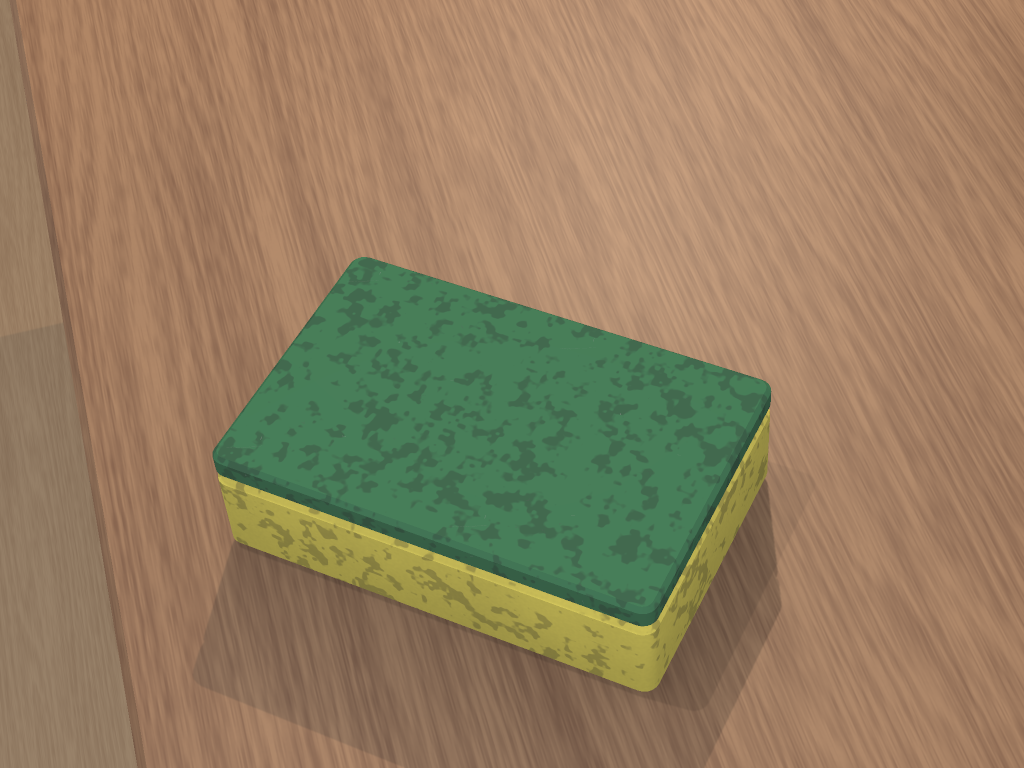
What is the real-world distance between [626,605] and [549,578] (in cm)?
1.6

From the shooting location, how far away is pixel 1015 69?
53.9cm

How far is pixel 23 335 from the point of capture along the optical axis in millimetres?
1517

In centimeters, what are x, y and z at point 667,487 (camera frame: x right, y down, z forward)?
(3.1, 2.1, 41.7)

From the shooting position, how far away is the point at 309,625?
436 millimetres

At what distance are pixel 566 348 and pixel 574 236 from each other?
70mm

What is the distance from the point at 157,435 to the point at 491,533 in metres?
0.099

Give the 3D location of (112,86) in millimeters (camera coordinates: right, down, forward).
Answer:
(-106, -79, 556)

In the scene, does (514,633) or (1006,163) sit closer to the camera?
(514,633)

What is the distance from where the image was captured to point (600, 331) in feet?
1.463

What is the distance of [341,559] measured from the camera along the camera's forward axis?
17.09 inches

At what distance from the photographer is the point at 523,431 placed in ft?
1.406

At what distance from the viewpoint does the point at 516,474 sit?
0.421m

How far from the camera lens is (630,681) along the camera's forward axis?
417mm

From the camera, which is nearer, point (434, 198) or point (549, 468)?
point (549, 468)

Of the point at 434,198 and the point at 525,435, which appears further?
the point at 434,198

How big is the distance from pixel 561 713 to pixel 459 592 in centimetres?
3.2

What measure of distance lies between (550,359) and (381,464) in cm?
4.4

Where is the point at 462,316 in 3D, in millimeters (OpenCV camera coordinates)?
(-11, -15, 451)

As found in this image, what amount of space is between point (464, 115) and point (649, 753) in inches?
7.70

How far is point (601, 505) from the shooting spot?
1.360 ft
